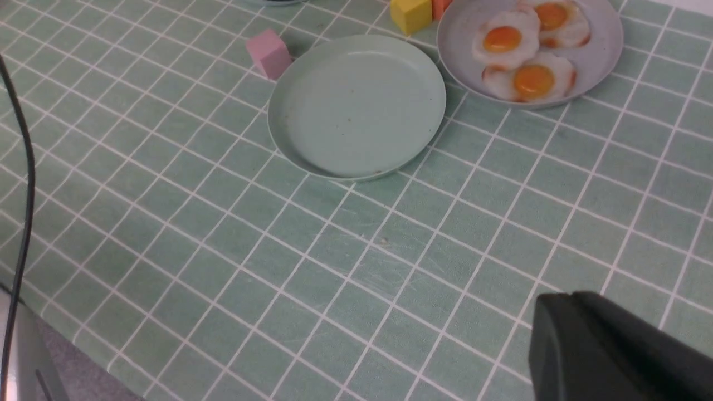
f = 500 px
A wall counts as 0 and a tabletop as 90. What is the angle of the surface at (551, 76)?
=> 84°
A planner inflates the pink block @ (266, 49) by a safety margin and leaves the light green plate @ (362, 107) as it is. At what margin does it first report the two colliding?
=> 9 millimetres
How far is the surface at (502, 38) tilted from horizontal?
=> 3°
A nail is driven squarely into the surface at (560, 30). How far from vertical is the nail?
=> 4°
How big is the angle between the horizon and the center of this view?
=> 59°
